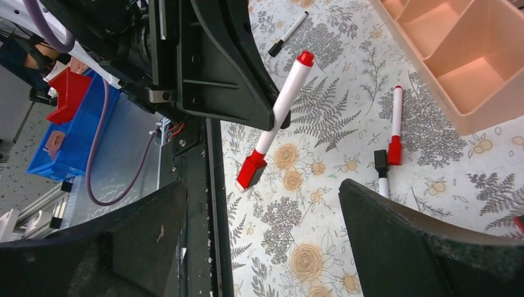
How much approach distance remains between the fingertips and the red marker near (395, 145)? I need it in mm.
about 115 millimetres
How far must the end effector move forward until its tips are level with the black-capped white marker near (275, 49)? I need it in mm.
about 383 millimetres
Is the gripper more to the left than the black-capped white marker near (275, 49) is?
yes
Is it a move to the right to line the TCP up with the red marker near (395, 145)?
yes
